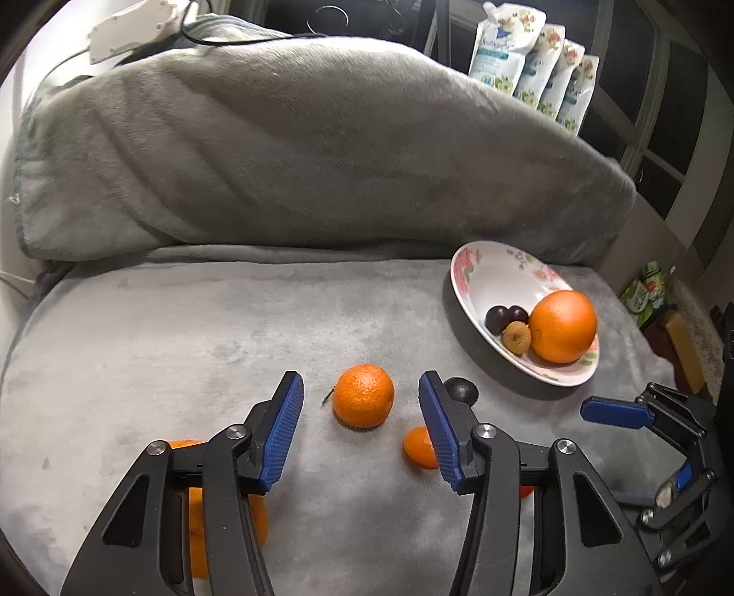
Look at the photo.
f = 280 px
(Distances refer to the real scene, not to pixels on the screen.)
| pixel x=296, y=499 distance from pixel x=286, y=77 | 25.6 centimeters. |
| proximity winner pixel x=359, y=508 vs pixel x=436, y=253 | Pixel x=359, y=508. |
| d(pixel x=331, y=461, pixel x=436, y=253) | 23.1 centimeters. |
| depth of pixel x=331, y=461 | 14.1 centimeters. |
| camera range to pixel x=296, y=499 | 12.1 centimeters. |
